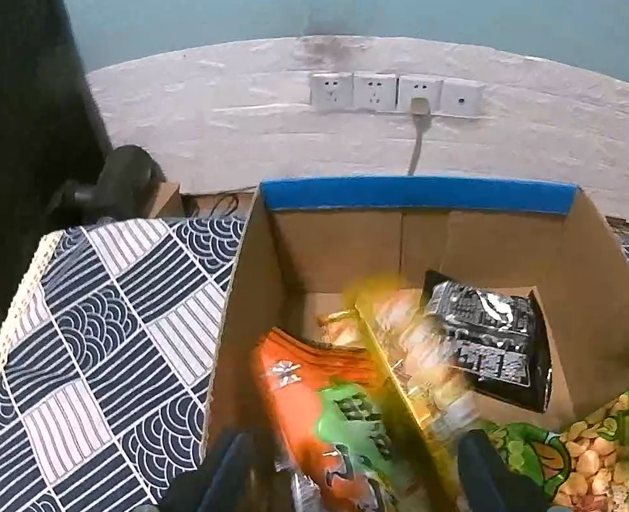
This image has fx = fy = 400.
1. I want the one farther from the camera, the cardboard box at (582, 282) or point (418, 133).
point (418, 133)
2. is the camera less than 1 m away from point (165, 136)
Answer yes or no.
yes
3. Point (484, 40) vs point (471, 121), which is nearer the lens?
point (484, 40)
4. depth from camera for point (480, 186)
Answer in m.
0.246
5. Estimate the camera's range to point (452, 342). Answer in m.
0.254
